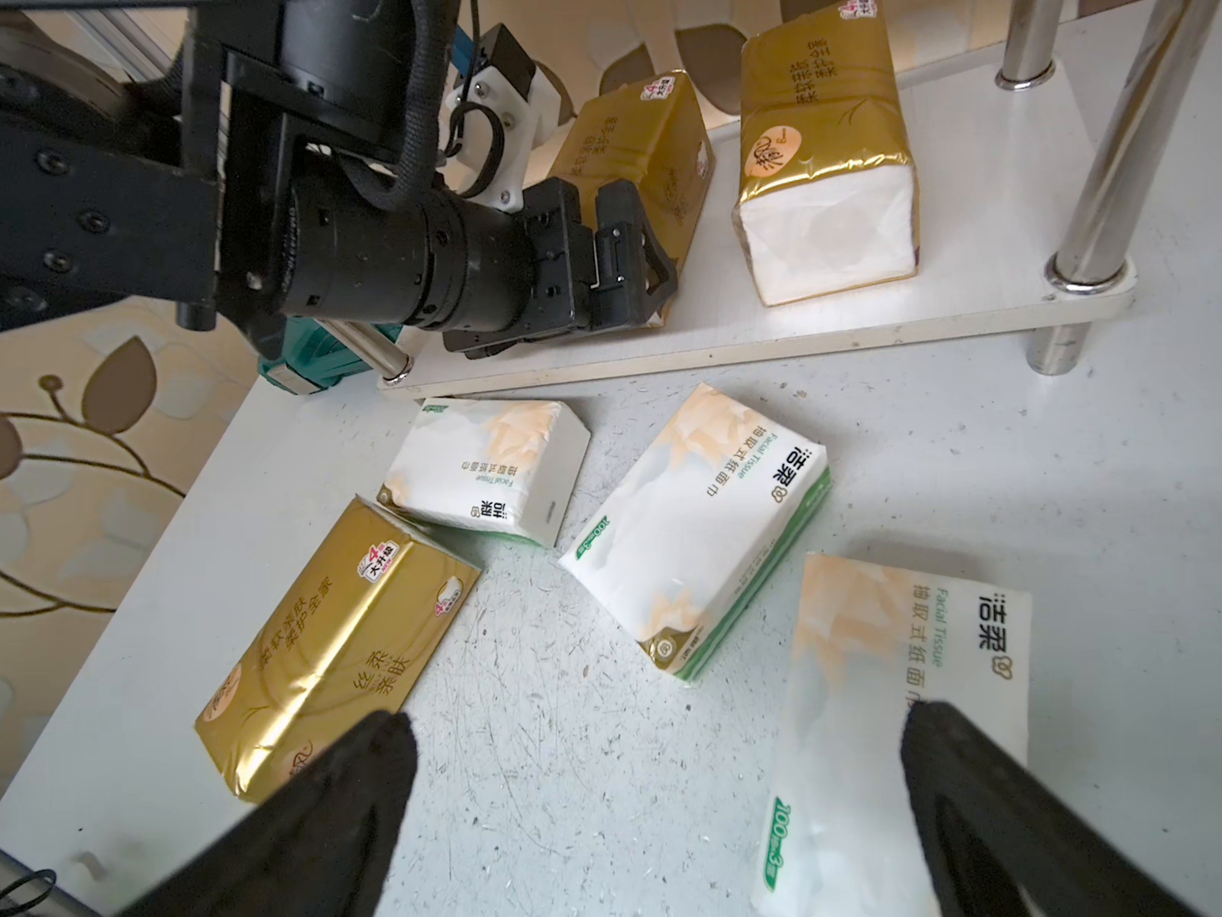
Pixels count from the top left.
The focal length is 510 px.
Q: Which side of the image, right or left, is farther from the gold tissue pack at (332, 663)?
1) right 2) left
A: 1) right
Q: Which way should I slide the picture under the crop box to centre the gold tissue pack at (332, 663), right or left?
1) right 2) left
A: 1) right
